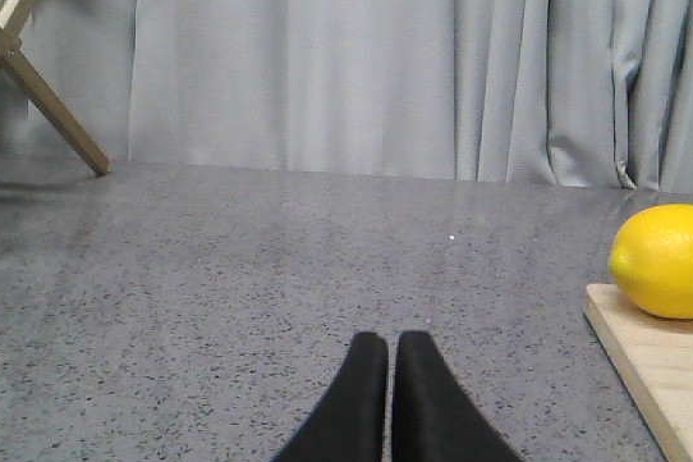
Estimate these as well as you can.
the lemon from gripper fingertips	26.7 cm
